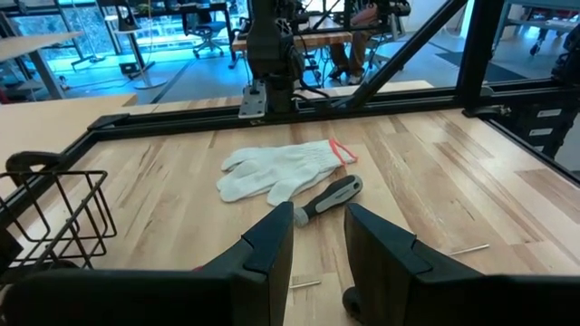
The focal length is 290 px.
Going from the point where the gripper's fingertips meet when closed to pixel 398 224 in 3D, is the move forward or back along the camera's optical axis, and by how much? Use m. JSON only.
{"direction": "forward", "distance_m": 0.223}

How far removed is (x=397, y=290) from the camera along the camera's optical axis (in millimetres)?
64

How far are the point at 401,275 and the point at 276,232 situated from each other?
32 mm

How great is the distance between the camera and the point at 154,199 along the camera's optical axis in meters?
0.403

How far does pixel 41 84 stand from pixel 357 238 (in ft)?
14.087

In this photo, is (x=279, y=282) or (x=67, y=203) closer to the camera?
(x=279, y=282)

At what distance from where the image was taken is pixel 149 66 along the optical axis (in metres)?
3.849

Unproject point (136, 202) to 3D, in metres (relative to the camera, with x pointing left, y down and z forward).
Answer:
(0.215, 0.050, 0.400)

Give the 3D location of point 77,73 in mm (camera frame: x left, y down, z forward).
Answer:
(2854, -1219, 3841)

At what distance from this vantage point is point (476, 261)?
284mm

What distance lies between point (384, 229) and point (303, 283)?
220mm

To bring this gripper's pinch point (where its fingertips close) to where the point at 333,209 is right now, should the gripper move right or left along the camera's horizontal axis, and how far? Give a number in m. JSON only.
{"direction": "right", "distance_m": 0.039}

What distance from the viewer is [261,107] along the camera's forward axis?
58.2cm

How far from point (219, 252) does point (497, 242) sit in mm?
291

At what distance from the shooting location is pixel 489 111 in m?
0.537

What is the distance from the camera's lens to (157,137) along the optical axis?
0.565 m

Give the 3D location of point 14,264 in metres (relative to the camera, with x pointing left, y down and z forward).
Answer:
(0.284, 0.101, 0.297)

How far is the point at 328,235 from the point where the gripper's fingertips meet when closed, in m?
0.226

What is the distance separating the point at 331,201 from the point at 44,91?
3.988 m

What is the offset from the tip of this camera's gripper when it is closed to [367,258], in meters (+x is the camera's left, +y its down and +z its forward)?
(-0.011, 0.007, -0.028)

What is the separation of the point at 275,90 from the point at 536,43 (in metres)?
4.067

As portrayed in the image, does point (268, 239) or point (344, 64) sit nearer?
point (268, 239)

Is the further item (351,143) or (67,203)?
(351,143)

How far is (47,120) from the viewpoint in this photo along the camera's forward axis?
0.714 m

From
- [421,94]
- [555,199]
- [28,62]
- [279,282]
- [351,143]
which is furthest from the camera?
[28,62]

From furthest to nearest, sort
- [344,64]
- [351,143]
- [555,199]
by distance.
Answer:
[344,64]
[351,143]
[555,199]

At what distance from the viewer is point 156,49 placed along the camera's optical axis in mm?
3812
